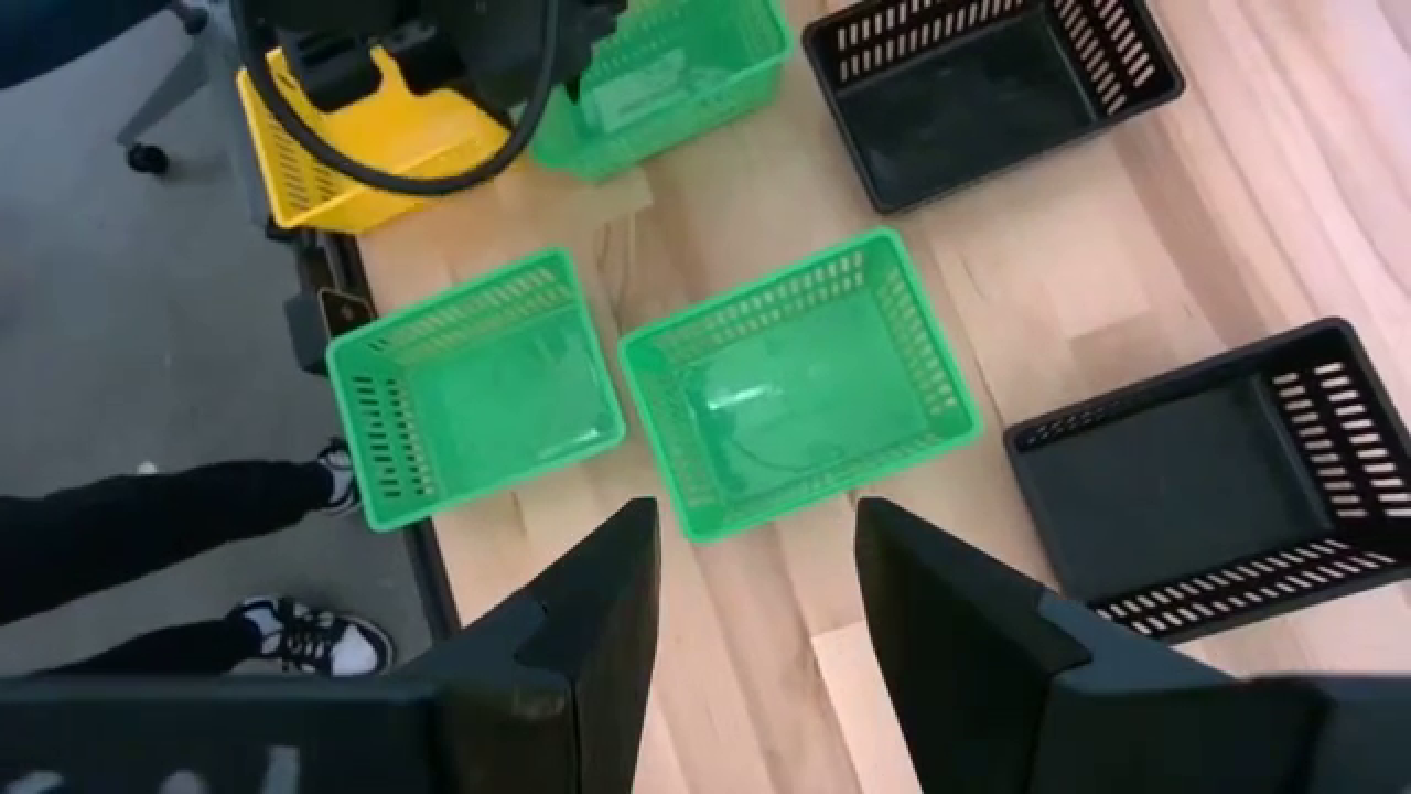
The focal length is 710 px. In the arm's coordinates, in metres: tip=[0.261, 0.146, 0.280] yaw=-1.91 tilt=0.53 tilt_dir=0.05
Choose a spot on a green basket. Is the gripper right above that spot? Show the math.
Green basket: pixel (472, 384)
Where the gripper would land: (827, 503)
Offset right in the picture ≈ -0.216 m
Offset up in the picture ≈ 0.070 m
Picture right, in the arm's axes = (cos(yaw), sin(yaw)) = (cos(-1.91), sin(-1.91)) = (-0.333, -0.943)
Picture up, in the arm's axes = (-sin(yaw), cos(yaw)) = (0.943, -0.333)
Move = offset right * picture right + offset up * picture up = -0.216 * (-0.333, -0.943) + 0.070 * (0.943, -0.333) = (0.138, 0.180) m
Target = tip + move = (0.261, 0.146) + (0.138, 0.180) = (0.399, 0.326) m
Length of the move = sqrt(0.138^2 + 0.180^2) = 0.227 m
Lined up (within 0.02 m)? 0.227 >= 0.02, so no
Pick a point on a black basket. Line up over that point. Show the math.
Black basket: pixel (1218, 481)
Where the gripper would land: (827, 503)
Offset right in the picture ≈ 0.193 m
Offset up in the picture ≈ 0.011 m
Picture right, in the arm's axes = (cos(yaw), sin(yaw)) = (cos(-1.91), sin(-1.91)) = (-0.333, -0.943)
Picture up, in the arm's axes = (-sin(yaw), cos(yaw)) = (0.943, -0.333)
Move = offset right * picture right + offset up * picture up = 0.193 * (-0.333, -0.943) + 0.011 * (0.943, -0.333) = (-0.054, -0.186) m
Target = tip + move = (0.261, 0.146) + (-0.054, -0.186) = (0.207, -0.040) m
Length of the move = sqrt((-0.054)^2 + (-0.186)^2) = 0.194 m
Already lined up (within 0.02 m)? 0.194 >= 0.02, so no
